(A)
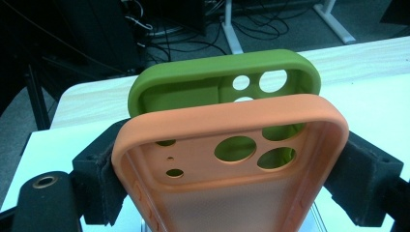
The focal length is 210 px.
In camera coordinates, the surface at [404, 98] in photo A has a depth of 0.25 m.
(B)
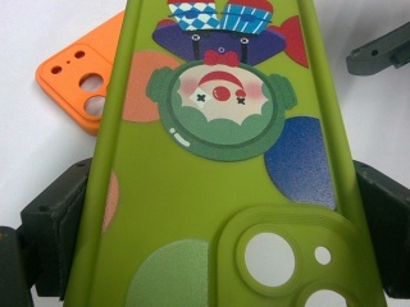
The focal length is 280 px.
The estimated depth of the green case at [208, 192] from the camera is 0.07 m.
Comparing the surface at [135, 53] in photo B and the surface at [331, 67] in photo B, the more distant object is the surface at [331, 67] in photo B.
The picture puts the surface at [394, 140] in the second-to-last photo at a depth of 0.22 m.
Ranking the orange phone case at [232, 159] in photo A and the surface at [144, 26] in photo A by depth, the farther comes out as the surface at [144, 26] in photo A.
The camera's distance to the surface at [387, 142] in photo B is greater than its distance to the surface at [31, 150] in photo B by 0.03 m.
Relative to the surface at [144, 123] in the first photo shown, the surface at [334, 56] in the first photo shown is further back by 0.27 m.
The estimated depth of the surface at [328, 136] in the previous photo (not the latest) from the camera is 0.07 m.
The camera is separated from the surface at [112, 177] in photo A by 0.07 m.
